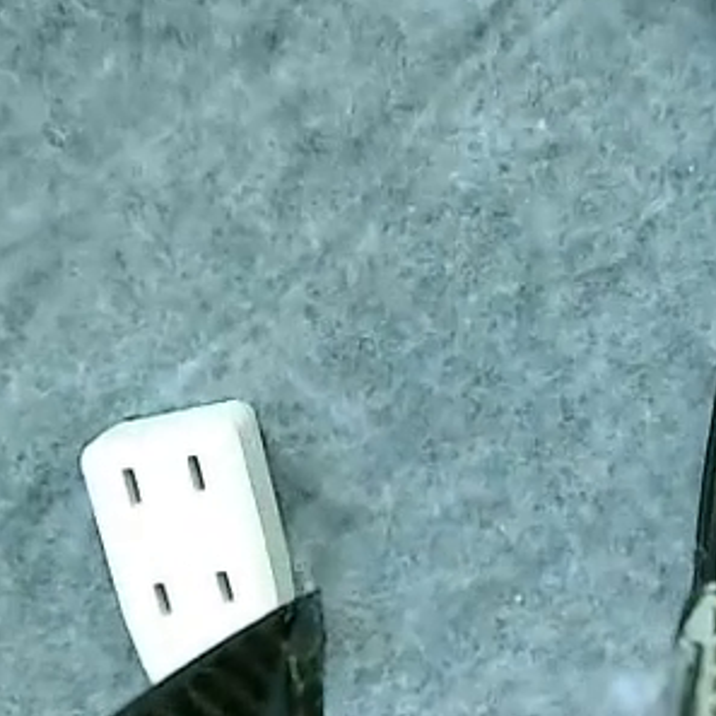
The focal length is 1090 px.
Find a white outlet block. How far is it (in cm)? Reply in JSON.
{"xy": [182, 533], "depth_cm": 19.6}
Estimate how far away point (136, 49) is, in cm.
19.6
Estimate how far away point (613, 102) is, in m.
0.196
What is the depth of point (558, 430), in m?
0.210
